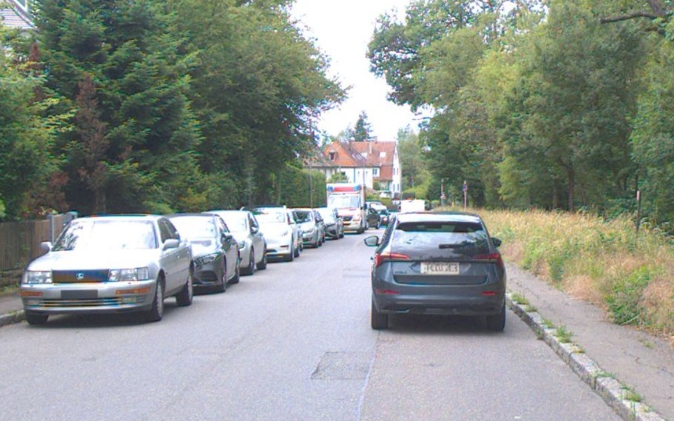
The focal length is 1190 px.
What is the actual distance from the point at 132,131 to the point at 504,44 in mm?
48638

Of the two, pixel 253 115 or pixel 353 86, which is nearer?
pixel 253 115

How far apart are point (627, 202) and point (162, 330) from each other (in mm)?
27316

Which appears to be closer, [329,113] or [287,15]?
[329,113]

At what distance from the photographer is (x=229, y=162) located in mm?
49017

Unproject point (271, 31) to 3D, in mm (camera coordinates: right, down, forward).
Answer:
(-2709, -7085, 49817)

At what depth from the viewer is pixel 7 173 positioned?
21225 millimetres

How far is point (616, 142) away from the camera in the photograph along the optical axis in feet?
136

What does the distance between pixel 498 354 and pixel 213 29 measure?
3228 cm

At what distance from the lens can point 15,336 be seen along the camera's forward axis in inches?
595

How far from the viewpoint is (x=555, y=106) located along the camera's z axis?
41997 millimetres

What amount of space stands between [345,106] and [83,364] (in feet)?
136

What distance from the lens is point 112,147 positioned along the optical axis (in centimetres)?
3045

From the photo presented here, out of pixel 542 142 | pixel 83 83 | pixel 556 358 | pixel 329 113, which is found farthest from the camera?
pixel 329 113

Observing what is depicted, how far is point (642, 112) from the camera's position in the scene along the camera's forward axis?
36.1 m

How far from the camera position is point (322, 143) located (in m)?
57.6

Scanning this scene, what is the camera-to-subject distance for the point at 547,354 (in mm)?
12851

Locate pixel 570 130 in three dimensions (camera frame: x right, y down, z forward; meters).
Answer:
(8.24, -2.68, 41.59)

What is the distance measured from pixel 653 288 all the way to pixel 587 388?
451cm

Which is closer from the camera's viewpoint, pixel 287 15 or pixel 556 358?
pixel 556 358

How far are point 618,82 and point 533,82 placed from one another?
3179 millimetres

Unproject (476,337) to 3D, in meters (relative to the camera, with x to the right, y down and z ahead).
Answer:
(1.68, 1.46, 14.37)

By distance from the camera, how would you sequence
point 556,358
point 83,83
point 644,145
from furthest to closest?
1. point 644,145
2. point 83,83
3. point 556,358
